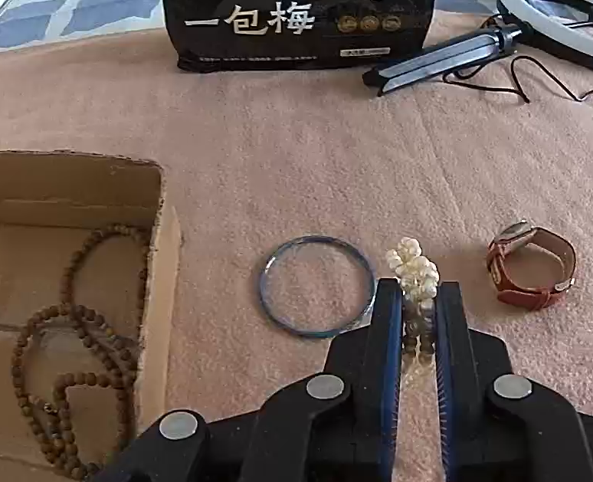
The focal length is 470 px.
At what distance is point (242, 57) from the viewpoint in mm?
405

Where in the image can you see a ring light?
[588,25]

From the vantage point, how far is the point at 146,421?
190mm

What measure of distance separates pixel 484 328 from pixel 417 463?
0.309 ft

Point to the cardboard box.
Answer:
[170, 273]

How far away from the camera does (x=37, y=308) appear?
0.873 feet

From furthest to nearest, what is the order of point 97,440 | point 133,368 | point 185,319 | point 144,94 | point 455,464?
point 144,94 → point 185,319 → point 133,368 → point 97,440 → point 455,464

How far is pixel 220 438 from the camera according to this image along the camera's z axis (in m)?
0.08

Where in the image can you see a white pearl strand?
[413,276]

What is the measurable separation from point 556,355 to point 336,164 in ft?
0.67

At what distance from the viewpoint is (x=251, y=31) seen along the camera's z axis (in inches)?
14.80

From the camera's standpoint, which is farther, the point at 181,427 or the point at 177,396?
the point at 177,396

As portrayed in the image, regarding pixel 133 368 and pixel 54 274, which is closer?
pixel 133 368

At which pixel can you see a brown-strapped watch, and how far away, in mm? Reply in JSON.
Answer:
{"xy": [531, 276], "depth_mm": 283}

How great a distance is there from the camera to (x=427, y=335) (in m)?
0.11

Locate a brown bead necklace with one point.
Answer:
(83,342)

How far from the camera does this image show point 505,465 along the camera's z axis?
0.215 ft

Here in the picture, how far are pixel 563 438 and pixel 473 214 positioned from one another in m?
0.27

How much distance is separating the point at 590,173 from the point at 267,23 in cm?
30.6

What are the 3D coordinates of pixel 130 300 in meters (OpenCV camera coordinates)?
(-0.101, 0.037, 0.272)

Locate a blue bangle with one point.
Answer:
[317,285]

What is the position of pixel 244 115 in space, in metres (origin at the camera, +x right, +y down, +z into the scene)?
(-0.045, -0.100, 0.377)

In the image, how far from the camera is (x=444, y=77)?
16.05 inches
